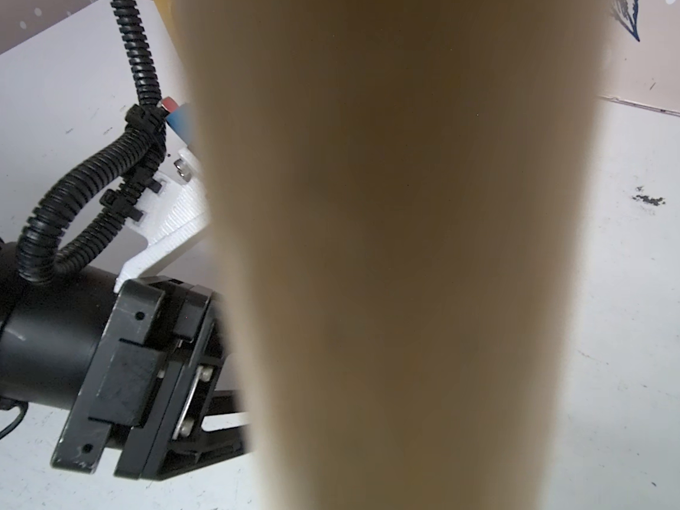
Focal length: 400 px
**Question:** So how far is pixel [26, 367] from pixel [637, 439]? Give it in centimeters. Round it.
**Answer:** 31 centimeters

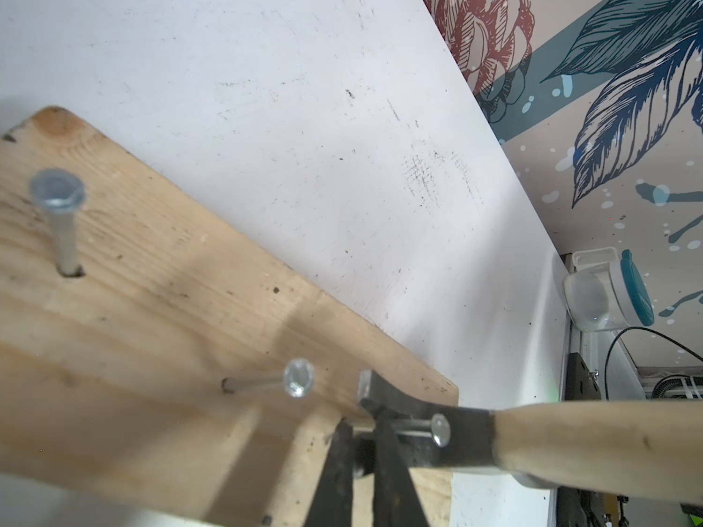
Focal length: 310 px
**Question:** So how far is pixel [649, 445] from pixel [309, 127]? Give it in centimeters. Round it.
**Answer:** 21 centimeters

